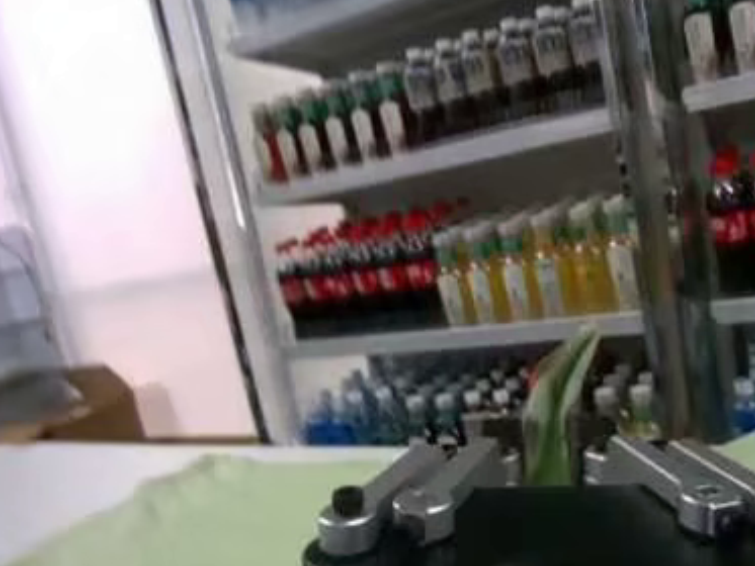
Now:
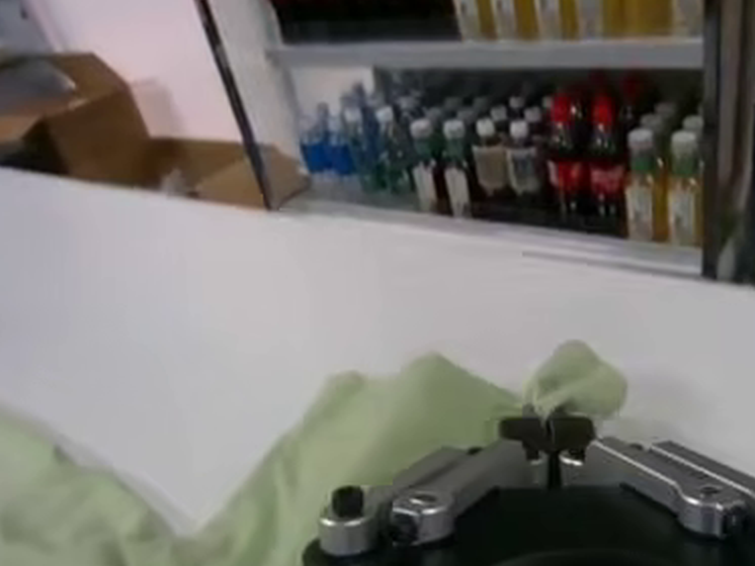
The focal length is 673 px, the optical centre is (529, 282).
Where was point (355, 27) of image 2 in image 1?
[359, 323]
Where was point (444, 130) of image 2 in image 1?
[436, 402]
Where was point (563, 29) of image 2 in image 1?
[531, 312]
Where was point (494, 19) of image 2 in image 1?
[476, 308]
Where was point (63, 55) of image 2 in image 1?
[75, 369]
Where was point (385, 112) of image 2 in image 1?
[383, 391]
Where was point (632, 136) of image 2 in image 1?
[597, 392]
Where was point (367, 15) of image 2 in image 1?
[370, 313]
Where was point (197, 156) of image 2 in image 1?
hidden
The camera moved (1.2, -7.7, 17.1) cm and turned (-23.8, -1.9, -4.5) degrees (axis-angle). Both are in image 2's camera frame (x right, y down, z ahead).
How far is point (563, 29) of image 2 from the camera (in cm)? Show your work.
Same point in image 1: (531, 312)
Lens distortion: small
Corrected for the turn = (531, 312) rotated by (23.8, 1.9, 4.5) degrees = (564, 22)
Parallax in y = 22 - 29 = -7 px, too small to triangulate
Depth by eye ~ 102.1 cm
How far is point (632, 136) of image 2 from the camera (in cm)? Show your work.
Same point in image 1: (597, 392)
Lens distortion: small
Corrected for the turn = (597, 392) rotated by (23.8, 1.9, 4.5) degrees = (624, 114)
Parallax in y = 114 - 136 = -22 px
Pixels from centre = 114 - 282 = -168 px
Depth = (focal length * move down - pixels from centre * move ahead) / parallax = (673 * (-7.7) - (-168) * 17.1) / (-22) = (-5182.1 - (-2872.8)) / (-22) = -2309.3 / (-22) = 105.0 cm
